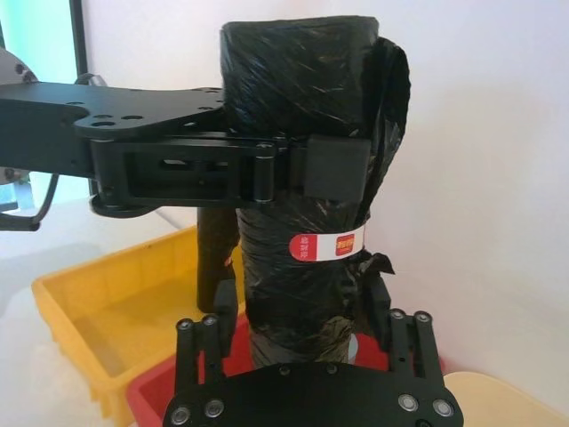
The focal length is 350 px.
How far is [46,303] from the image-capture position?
1.125 ft

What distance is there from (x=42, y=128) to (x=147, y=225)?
54.7 cm

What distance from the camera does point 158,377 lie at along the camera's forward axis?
0.29 m

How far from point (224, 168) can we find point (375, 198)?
294mm

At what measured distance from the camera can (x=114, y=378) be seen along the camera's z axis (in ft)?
0.92

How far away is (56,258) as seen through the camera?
0.52 metres

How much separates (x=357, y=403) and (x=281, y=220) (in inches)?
2.32

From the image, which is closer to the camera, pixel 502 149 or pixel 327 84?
pixel 327 84

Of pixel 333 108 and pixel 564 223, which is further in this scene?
pixel 564 223

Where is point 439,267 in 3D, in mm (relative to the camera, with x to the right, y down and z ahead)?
(152, 54, 344)

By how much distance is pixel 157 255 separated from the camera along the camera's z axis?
0.47 meters

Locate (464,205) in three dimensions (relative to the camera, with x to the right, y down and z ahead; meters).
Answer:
(0.162, -0.006, 0.315)

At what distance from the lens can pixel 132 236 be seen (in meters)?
0.59

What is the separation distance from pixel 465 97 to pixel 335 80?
0.823 feet

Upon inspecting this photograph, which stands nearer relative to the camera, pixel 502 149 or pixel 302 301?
pixel 302 301

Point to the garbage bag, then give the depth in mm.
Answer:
[302,107], 98 mm

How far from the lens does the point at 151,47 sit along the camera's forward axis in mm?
577

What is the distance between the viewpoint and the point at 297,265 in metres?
0.12
